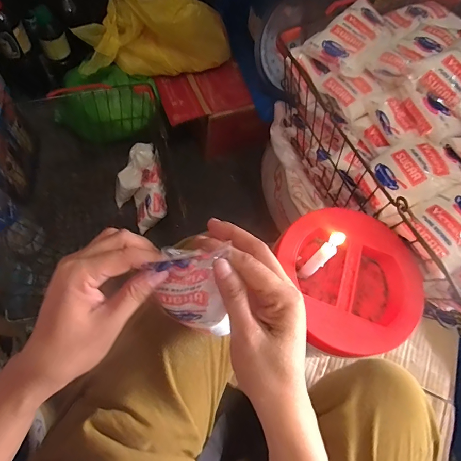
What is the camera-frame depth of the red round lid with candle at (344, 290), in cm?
37.1
